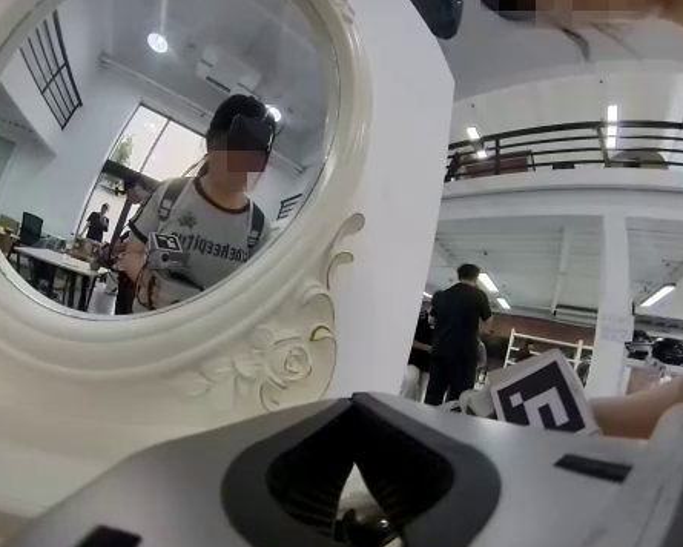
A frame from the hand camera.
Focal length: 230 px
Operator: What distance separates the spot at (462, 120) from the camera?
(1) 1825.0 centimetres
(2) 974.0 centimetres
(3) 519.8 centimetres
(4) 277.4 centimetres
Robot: (4) 277.4 centimetres
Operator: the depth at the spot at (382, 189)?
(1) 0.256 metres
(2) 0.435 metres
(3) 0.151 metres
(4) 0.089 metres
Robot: (2) 0.435 metres
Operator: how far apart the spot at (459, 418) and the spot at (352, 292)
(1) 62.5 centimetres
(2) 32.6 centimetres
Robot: (2) 32.6 centimetres
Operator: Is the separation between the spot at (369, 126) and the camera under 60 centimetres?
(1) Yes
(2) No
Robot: (1) Yes
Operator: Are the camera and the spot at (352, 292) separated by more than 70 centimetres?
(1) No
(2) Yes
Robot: (1) No
